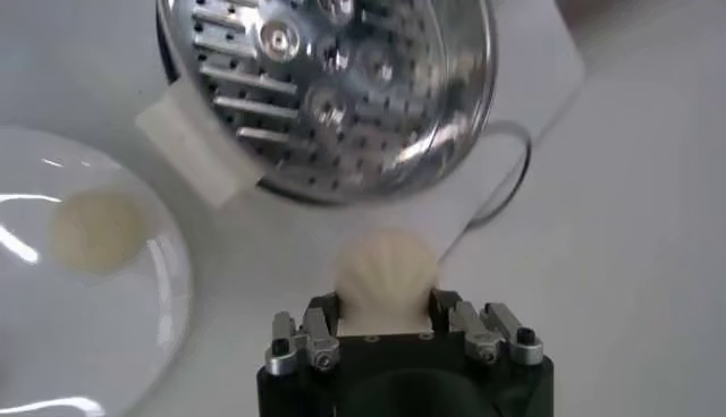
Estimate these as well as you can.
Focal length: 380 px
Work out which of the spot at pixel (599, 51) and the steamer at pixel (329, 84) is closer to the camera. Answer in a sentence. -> Out of the spot at pixel (599, 51) and the steamer at pixel (329, 84), closest to the camera is the steamer at pixel (329, 84).
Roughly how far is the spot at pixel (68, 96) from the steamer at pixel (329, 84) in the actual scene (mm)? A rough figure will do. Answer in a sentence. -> The 3D distance between the spot at pixel (68, 96) and the steamer at pixel (329, 84) comes to 273 mm.
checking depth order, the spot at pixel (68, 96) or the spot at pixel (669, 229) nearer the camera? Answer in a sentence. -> For the spot at pixel (68, 96) versus the spot at pixel (669, 229), closer to the camera is the spot at pixel (68, 96).
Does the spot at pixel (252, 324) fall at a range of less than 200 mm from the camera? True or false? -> false
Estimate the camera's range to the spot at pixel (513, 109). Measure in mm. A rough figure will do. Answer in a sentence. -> The camera sees the spot at pixel (513, 109) at a depth of 672 mm.
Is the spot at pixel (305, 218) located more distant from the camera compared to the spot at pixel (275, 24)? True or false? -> true
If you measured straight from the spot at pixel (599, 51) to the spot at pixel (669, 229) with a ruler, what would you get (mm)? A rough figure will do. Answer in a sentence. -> Measured point to point, the spot at pixel (599, 51) and the spot at pixel (669, 229) are 408 mm apart.
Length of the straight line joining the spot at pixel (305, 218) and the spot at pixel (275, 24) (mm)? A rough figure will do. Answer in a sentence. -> From the spot at pixel (305, 218) to the spot at pixel (275, 24) it is 252 mm.
